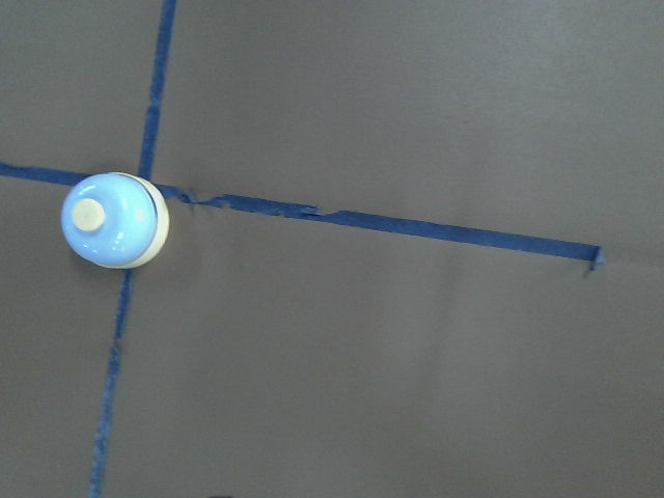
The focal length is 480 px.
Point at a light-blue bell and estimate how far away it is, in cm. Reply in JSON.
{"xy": [114, 218], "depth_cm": 29.7}
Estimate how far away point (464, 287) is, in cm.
31.1
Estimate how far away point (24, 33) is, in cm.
35.1
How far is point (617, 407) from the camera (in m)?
0.298
